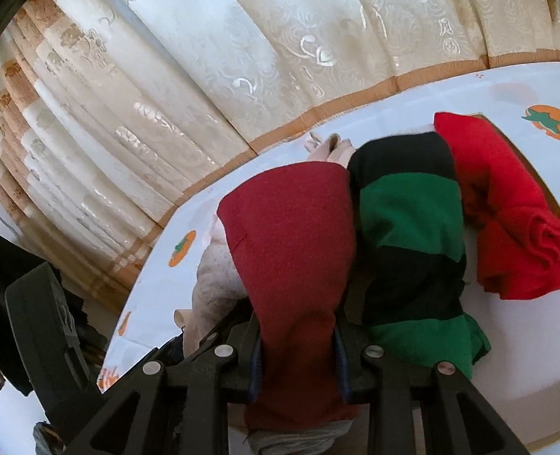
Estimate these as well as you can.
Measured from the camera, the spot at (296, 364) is 86 mm away.
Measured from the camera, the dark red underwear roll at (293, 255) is 96 mm away.
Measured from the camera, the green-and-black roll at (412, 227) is 97 mm away.
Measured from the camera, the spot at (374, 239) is 108 mm away.
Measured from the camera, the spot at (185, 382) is 63 mm away.
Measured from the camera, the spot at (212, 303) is 140 mm away.
